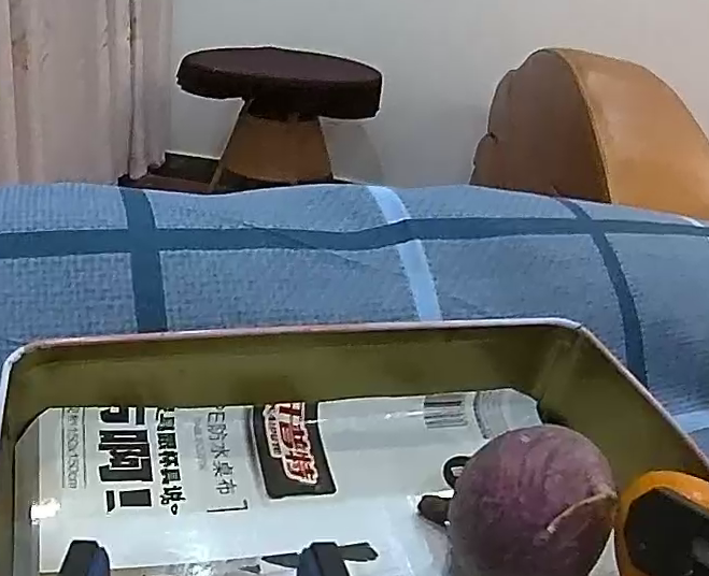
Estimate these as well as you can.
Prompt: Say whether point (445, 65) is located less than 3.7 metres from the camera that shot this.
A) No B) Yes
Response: B

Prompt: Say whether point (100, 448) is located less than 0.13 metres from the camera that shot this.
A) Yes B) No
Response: B

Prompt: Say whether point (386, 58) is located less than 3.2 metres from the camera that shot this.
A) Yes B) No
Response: A

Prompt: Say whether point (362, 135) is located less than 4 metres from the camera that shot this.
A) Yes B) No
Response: A

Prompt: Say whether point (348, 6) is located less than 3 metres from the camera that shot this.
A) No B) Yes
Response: B

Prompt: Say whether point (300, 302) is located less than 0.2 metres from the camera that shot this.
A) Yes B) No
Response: B

